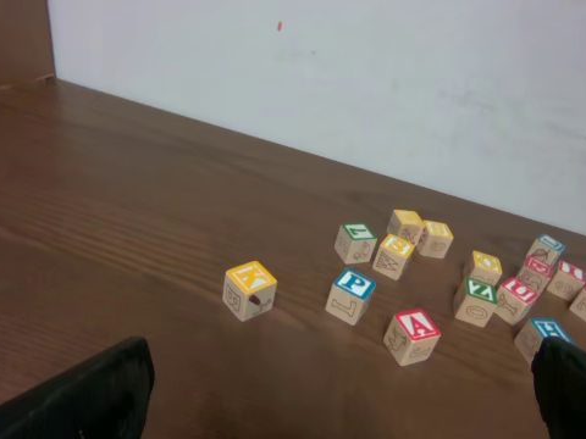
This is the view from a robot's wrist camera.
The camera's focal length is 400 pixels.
[request] Is the blue-faced cube at (x=352, y=287) less than 70 mm in width?
[reply] yep
[request] Where the wooden cube at (x=412, y=337) currently is, that's where the blue-faced cube at (x=352, y=287) should go; what's the move in the camera's left/right, up/down and forward/back directions? No need to be exact.
[reply] right: 44 mm, then down: 33 mm, then back: 30 mm
[request] Does the width of the wooden cube at (x=412, y=337) exceed 90 mm?
[reply] nope
